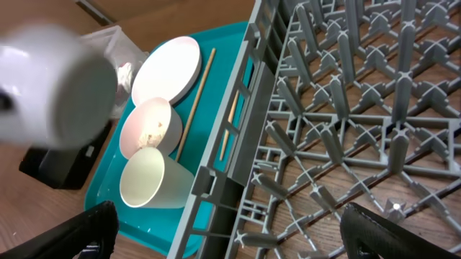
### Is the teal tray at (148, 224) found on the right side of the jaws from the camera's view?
Nope.

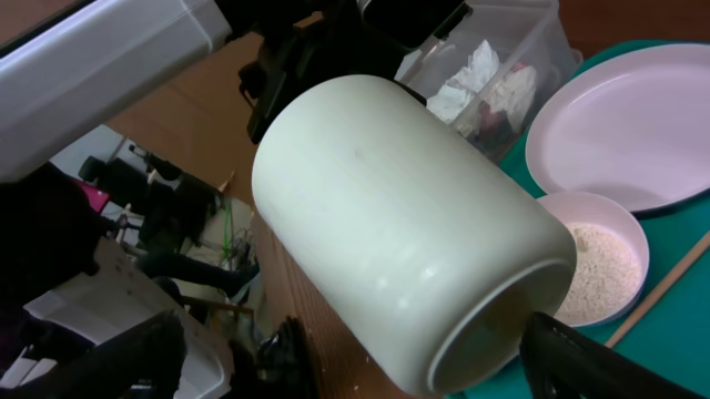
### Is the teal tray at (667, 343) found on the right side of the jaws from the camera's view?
Yep.

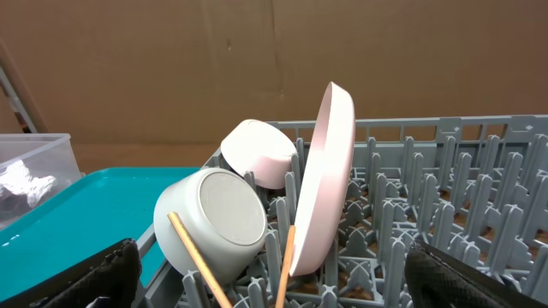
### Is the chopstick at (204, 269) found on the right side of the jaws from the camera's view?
Nope.

